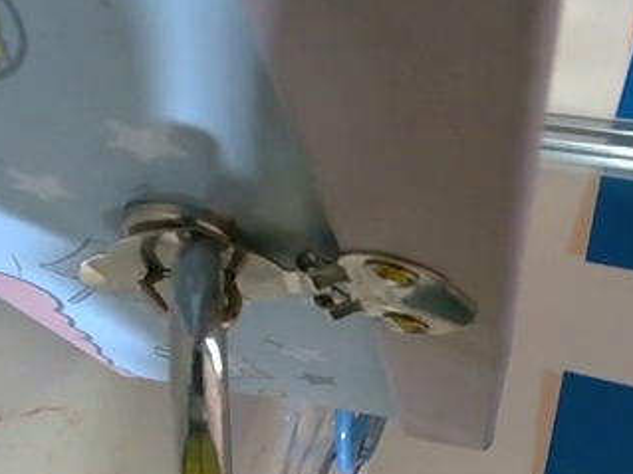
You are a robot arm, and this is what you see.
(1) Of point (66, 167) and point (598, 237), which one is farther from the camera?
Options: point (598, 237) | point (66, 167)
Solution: point (598, 237)
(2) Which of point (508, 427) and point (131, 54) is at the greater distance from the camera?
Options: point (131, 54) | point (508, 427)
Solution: point (508, 427)
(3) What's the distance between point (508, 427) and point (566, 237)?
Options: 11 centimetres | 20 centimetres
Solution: 20 centimetres
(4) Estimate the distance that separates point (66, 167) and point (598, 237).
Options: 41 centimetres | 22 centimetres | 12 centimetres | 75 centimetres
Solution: 75 centimetres
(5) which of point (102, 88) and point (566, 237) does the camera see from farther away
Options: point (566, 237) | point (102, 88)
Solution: point (566, 237)
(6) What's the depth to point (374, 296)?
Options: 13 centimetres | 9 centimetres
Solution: 9 centimetres
